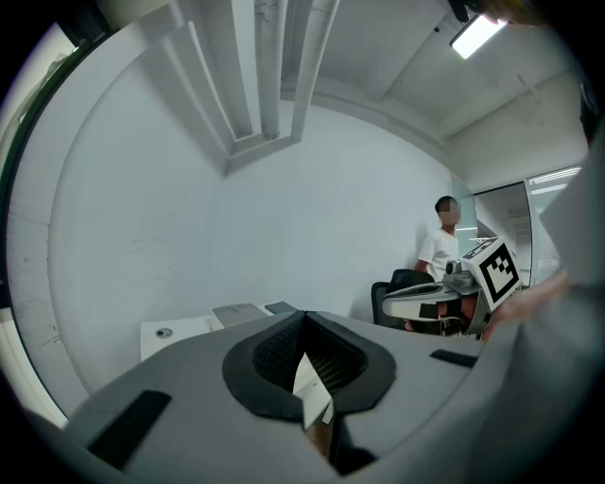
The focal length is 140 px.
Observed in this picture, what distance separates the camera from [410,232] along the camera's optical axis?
1.19 m

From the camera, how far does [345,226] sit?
107.7cm

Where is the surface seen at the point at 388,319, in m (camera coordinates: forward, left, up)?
(0.838, -0.593, -0.542)

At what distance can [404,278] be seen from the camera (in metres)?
0.83

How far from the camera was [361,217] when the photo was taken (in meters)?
1.10

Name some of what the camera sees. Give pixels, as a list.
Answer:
- white shirt (438, 253)

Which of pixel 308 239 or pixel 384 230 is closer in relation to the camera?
pixel 308 239

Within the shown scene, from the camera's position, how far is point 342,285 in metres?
1.05

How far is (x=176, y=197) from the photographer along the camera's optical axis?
51.2cm

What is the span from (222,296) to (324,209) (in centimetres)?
99.3

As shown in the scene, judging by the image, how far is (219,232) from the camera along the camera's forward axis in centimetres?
92.8

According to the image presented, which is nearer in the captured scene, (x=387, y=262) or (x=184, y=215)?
(x=184, y=215)

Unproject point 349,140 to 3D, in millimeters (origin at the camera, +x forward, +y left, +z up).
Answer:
(1133, -421, 949)

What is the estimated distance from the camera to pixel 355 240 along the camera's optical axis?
108.5 centimetres

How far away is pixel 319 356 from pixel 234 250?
3.260 ft

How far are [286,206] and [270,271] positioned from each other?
1.582 feet

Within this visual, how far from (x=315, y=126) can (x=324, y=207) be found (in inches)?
31.41

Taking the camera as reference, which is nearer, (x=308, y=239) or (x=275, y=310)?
(x=275, y=310)
